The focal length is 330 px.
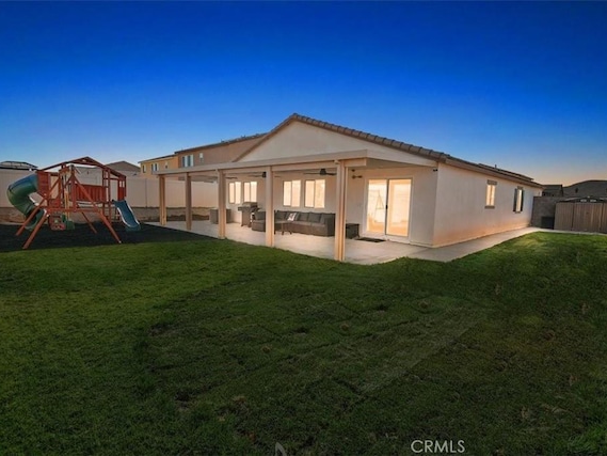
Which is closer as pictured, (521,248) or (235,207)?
(521,248)

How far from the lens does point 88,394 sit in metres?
2.78

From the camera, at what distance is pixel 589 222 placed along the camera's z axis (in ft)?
56.9

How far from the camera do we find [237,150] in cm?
3104

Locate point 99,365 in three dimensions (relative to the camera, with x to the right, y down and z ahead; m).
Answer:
(-1.96, 1.33, 3.25)

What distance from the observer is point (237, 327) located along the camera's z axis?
424 centimetres

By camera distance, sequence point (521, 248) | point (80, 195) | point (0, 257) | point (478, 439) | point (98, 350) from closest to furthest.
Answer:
point (478, 439) < point (98, 350) < point (0, 257) < point (521, 248) < point (80, 195)

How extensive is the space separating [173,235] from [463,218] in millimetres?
10937

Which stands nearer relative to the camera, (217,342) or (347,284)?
(217,342)

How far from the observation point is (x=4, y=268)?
278 inches

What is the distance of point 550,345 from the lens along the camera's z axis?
3.73m

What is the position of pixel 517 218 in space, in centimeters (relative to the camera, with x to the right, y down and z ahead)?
(1203, -54, 1806)

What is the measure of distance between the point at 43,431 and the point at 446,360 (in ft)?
11.3

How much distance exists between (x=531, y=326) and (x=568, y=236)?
42.2 feet

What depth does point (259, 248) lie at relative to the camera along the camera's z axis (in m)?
9.81

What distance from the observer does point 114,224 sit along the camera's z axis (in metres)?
16.2

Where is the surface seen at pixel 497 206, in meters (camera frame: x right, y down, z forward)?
(9.06, -1.00, 15.05)

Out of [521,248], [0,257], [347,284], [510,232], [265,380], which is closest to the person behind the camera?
[265,380]

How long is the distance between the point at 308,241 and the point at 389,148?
4176 millimetres

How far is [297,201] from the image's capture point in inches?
607

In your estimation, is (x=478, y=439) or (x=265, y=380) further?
(x=265, y=380)

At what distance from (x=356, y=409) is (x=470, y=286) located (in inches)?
178

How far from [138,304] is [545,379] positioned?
5.18 meters
